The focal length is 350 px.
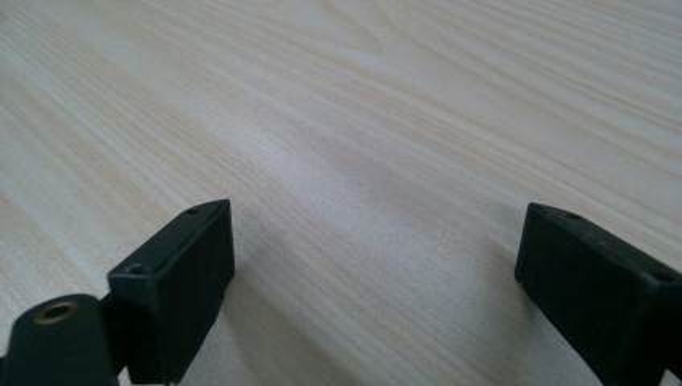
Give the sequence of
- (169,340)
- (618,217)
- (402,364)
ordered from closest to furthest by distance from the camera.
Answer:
(169,340), (402,364), (618,217)

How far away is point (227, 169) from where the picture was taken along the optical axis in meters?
0.120

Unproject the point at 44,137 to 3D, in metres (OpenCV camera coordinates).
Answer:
(-0.108, -0.020, 0.127)

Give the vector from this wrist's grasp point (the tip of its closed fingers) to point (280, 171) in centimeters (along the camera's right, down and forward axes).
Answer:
(-2.9, -1.4, 0.7)

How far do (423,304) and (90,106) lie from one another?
0.461 ft

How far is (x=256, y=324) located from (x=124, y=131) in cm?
8.8

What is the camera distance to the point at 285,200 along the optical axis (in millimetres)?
114

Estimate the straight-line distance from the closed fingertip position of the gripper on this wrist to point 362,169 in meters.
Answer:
0.016

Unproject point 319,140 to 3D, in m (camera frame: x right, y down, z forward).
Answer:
(-0.008, -0.019, 0.126)

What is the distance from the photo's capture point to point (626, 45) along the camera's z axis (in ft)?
0.495

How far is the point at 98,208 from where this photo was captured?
11.3cm

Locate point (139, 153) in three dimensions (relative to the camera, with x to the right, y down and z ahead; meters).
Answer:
(-0.071, -0.014, 0.123)

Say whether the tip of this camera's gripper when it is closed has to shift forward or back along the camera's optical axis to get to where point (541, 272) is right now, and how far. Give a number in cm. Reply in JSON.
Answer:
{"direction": "back", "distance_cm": 3.2}

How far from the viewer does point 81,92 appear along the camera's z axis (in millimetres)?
137

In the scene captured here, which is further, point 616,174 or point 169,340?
point 616,174

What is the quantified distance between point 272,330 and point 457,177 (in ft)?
0.249

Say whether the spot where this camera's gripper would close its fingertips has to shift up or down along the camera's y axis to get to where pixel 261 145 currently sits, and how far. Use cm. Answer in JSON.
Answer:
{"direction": "up", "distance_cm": 2.3}

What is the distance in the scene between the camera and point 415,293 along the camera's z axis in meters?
0.100

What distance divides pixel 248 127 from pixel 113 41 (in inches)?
3.23

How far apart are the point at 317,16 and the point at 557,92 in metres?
0.107

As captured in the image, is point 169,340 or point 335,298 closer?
point 169,340

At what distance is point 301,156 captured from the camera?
4.82 inches

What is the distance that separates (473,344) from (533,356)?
16 mm

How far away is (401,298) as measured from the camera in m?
0.099

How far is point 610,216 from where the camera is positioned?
111 mm

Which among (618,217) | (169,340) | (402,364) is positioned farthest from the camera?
(618,217)

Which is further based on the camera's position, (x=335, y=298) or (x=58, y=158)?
(x=58, y=158)
